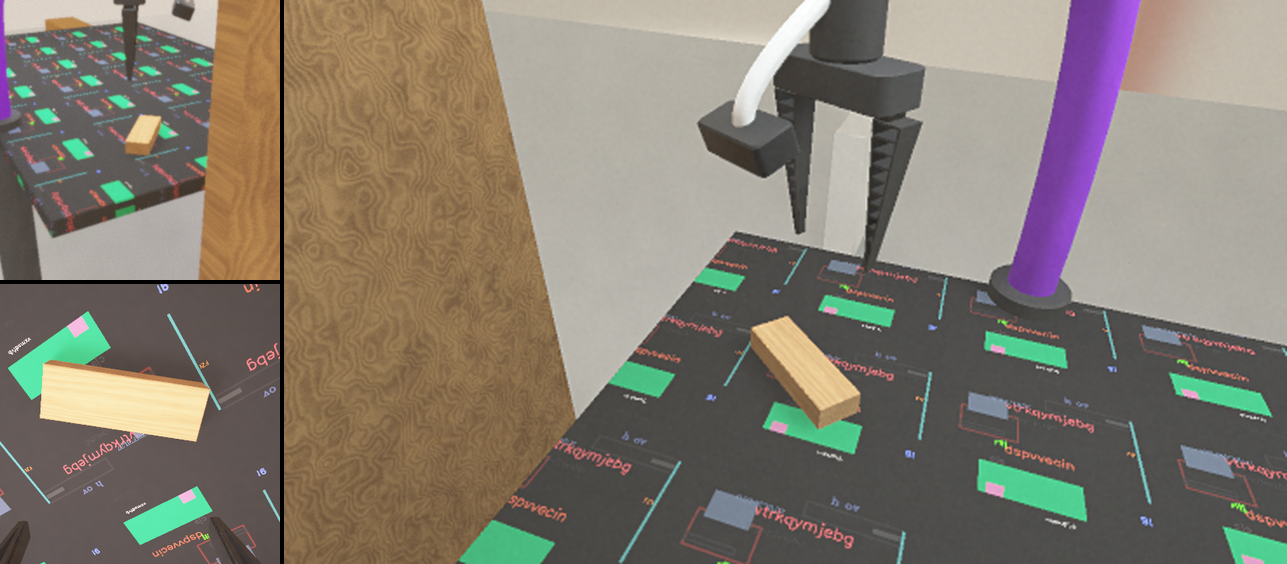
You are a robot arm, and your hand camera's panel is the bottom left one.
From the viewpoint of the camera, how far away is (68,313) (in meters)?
0.213

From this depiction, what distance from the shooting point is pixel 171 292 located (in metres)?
0.213

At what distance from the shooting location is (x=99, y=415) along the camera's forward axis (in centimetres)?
21.6

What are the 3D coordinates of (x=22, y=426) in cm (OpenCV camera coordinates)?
(-10.2, 0.2, 24.1)

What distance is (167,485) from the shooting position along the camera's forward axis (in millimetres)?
268

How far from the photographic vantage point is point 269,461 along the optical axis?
0.264m

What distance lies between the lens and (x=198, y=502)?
27.6 centimetres

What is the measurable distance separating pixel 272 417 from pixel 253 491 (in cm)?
7.1

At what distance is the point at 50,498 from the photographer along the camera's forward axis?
10.52 inches

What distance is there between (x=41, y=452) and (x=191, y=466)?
0.443 ft

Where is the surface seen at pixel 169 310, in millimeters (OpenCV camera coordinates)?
(22, -85, 216)

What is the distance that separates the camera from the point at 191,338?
0.736ft

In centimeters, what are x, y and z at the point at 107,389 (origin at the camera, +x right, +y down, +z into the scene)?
(-2.4, -2.5, 20.9)

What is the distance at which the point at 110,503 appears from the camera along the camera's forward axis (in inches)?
10.71

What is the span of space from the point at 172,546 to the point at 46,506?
5.18 inches
